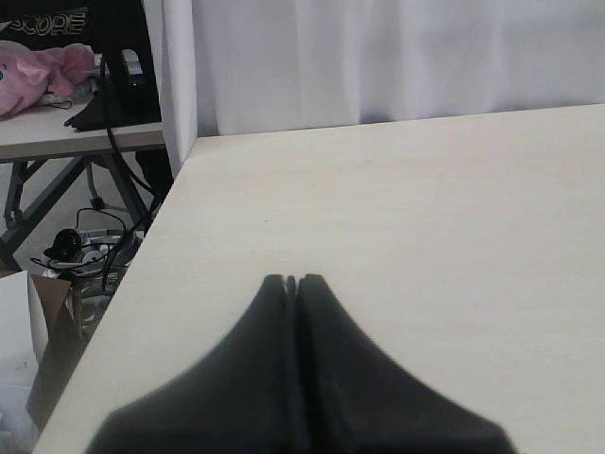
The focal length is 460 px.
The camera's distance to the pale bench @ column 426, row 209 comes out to 47.7 cm.
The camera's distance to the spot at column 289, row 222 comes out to 49.1 cm.
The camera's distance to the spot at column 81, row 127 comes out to 82.8 cm.
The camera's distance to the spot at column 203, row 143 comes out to 68.7 cm.
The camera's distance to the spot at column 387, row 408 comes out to 6.2 cm.
